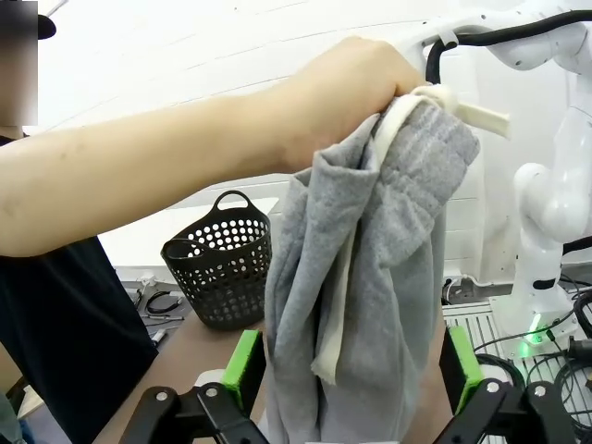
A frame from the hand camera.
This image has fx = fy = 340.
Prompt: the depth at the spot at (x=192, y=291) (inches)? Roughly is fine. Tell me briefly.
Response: 26 inches or so.

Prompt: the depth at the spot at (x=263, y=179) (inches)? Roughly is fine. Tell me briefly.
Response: 75 inches or so.

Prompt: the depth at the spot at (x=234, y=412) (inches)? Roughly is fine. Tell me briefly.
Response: 3 inches or so.

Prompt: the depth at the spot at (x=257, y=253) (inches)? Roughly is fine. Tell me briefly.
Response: 27 inches or so.

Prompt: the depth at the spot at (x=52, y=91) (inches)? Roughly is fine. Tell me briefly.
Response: 79 inches or so.

